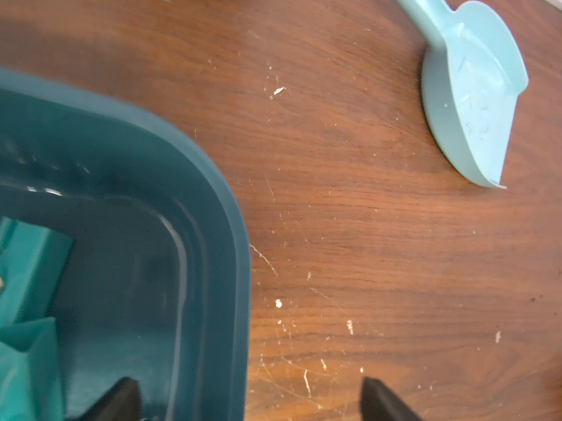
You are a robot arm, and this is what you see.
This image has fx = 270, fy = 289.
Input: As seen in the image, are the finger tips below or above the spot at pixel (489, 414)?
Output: above
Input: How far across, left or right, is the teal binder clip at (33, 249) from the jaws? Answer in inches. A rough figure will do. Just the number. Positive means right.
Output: -3
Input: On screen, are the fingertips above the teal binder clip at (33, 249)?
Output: no
